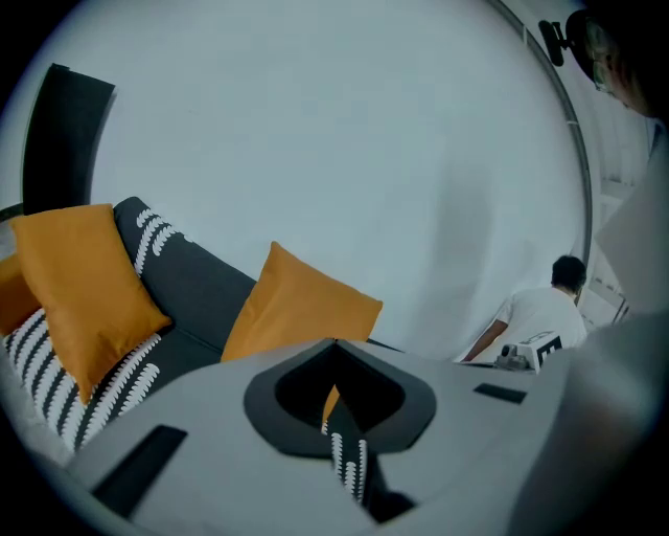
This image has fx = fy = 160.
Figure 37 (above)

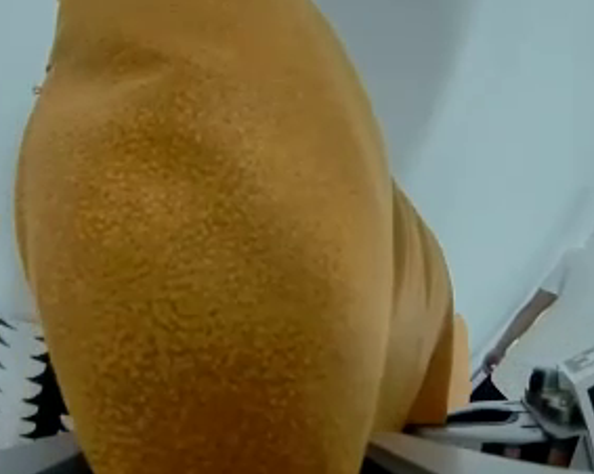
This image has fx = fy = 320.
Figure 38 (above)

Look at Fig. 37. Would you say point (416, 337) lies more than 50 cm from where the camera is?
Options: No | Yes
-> Yes
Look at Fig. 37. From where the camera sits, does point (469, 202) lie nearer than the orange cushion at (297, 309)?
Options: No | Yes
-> No
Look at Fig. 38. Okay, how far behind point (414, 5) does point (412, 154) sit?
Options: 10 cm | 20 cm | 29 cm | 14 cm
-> 10 cm
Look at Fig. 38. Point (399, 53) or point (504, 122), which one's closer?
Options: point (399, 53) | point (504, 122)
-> point (399, 53)
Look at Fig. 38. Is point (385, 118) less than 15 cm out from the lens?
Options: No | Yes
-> No
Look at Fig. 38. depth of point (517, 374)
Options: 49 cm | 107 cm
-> 107 cm
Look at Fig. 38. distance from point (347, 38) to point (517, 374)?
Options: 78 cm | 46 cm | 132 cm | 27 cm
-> 132 cm
